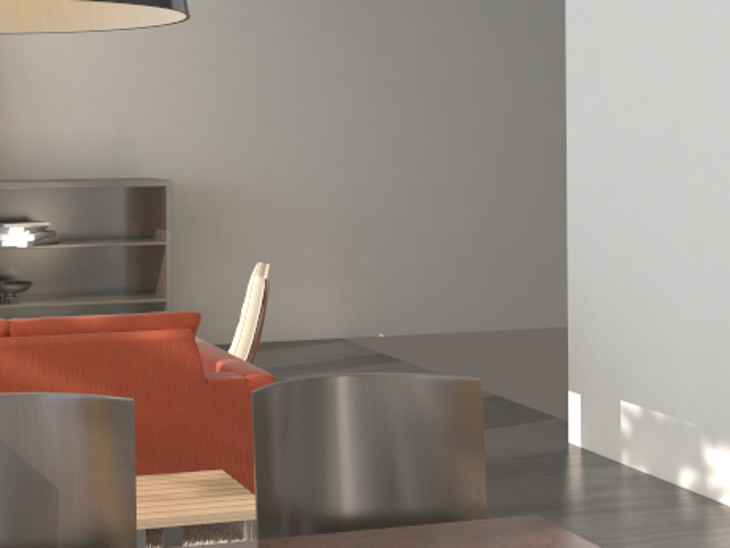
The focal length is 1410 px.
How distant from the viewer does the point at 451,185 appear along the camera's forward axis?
10367 millimetres

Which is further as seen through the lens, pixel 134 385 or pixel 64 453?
pixel 134 385

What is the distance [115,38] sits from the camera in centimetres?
931

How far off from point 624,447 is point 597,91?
61.7 inches

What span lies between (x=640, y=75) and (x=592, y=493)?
69.0 inches

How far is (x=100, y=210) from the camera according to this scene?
363 inches

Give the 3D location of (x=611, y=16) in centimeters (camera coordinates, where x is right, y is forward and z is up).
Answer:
(109, 630, 114)

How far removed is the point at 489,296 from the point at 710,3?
5075 millimetres

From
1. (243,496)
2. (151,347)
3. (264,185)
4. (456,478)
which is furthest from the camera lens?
(264,185)

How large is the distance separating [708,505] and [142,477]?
2.38 metres

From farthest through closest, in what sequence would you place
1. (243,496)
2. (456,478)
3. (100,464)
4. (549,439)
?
1. (549,439)
2. (243,496)
3. (456,478)
4. (100,464)

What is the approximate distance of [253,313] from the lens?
6189 mm

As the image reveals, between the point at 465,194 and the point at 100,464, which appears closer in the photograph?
the point at 100,464

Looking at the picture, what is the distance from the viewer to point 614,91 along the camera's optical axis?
20.7 ft

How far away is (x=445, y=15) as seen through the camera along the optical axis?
33.6 feet

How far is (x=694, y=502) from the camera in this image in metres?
5.80

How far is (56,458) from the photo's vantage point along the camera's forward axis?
8.56 feet

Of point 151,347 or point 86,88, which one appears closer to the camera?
point 151,347

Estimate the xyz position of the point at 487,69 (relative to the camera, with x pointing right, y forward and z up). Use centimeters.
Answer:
(90, 1040, 150)

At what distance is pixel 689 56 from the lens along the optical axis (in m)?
5.80

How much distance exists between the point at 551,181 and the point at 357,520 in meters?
8.04

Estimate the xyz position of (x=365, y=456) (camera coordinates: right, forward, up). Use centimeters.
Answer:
(0, 286, -36)

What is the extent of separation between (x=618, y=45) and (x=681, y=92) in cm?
51
